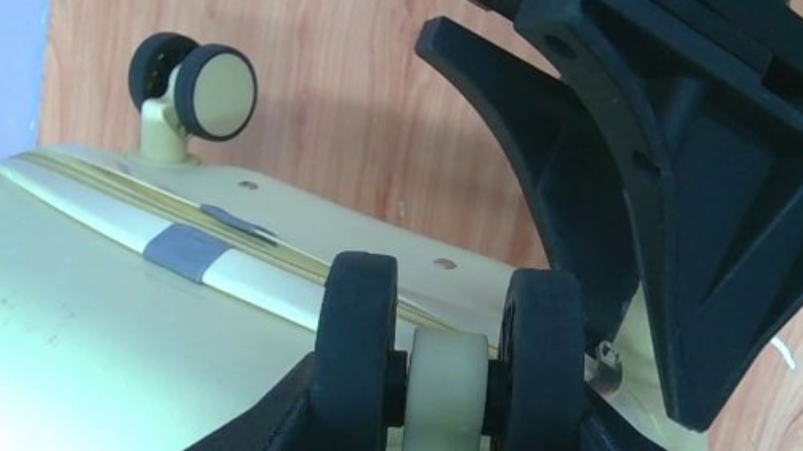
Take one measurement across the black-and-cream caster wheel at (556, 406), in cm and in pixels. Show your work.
True span ≈ 1.3 cm
Edge pixels: (507, 402), (583, 409)
Span in the image = sqrt((583 - 507)^2 + (409 - 402)^2) = 76 px
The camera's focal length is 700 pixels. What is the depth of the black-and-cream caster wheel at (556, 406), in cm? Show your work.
Depth = focal length * true span / span in the image = 700 * 1.3 / 76 = 12.0 cm
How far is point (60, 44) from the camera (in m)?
0.56
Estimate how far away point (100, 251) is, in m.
0.25
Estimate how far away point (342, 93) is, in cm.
47.0
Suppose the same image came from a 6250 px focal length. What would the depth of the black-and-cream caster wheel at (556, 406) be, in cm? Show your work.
Depth = focal length * true span / span in the image = 6250 * 1.3 / 76 = 106.9 cm
